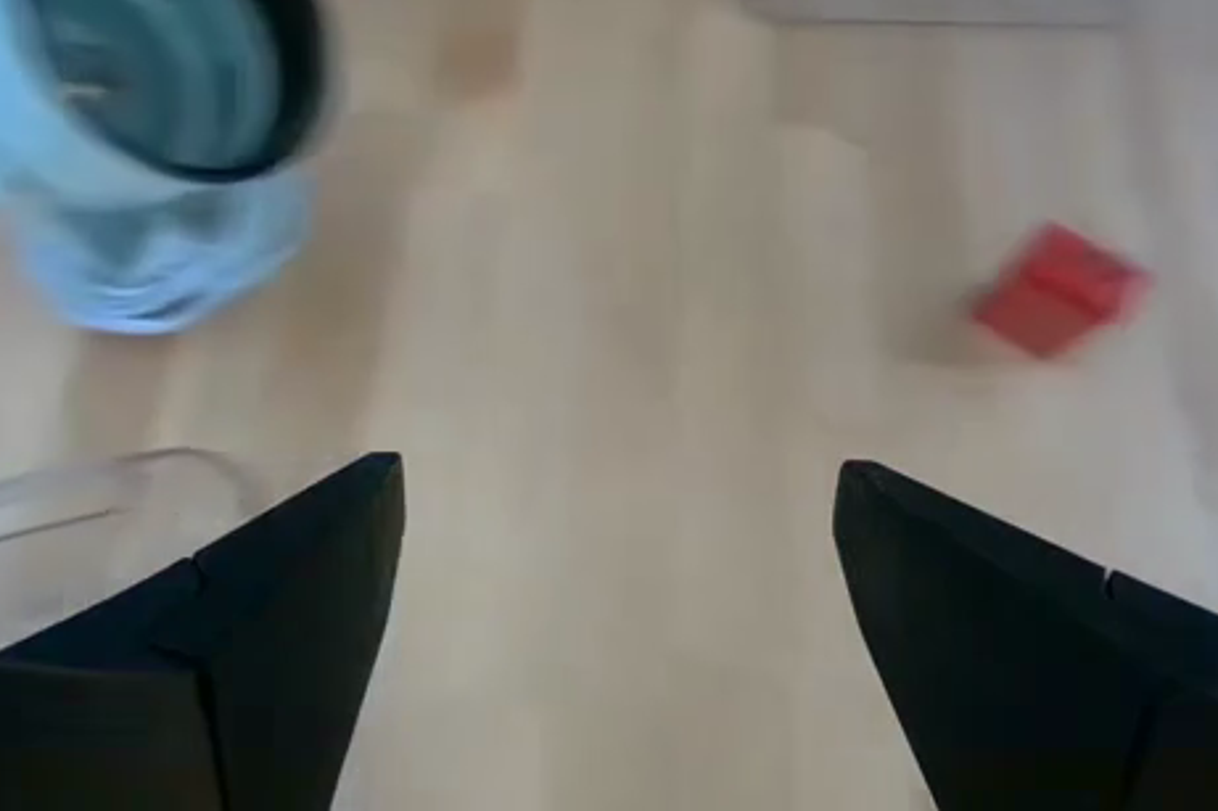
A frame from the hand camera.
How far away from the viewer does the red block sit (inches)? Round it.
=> 14 inches.
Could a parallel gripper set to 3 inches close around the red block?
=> Yes.
